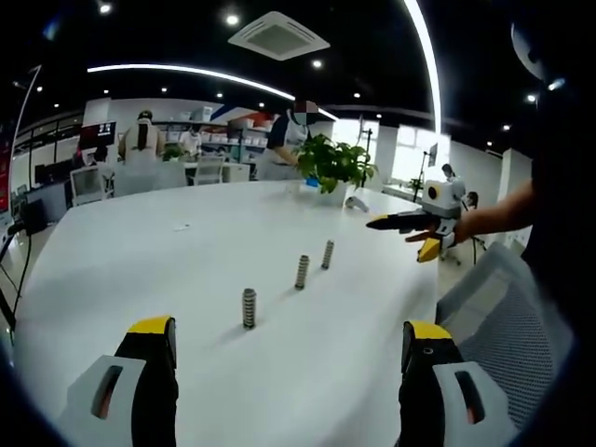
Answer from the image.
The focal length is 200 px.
the spot at 230,83 camera depth - 3.7 metres
the spot at 418,163 or the spot at 372,320 nearer camera - the spot at 372,320
the spot at 205,83 depth (from camera) - 3.4 metres
the spot at 386,126 depth from viewpoint - 4.5 metres
true distance the spot at 372,320 to the spot at 230,83 - 5.4 metres
Distance (the spot at 205,83, the spot at 418,163) - 5.7 metres
measured distance the spot at 386,126 to the spot at 373,109 - 0.6 metres
viewer distance to the spot at 373,109 - 4.2 metres
